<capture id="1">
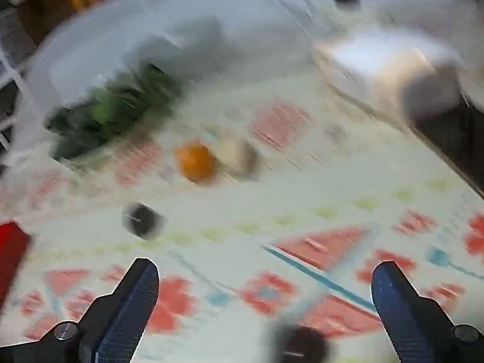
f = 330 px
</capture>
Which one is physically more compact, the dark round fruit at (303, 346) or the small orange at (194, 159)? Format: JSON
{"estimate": "dark round fruit"}

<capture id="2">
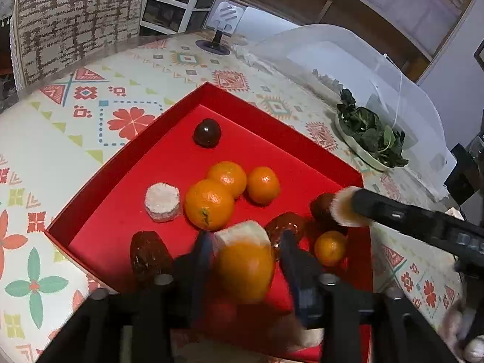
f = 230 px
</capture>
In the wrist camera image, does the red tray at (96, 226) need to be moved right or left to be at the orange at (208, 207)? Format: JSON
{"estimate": "right"}

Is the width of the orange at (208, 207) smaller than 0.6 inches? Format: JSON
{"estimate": false}

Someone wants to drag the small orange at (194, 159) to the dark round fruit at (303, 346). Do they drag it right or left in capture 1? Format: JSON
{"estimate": "right"}

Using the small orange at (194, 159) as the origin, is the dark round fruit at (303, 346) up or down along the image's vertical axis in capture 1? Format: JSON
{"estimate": "down"}

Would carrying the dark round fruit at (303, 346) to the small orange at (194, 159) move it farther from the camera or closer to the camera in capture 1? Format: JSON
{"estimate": "farther"}

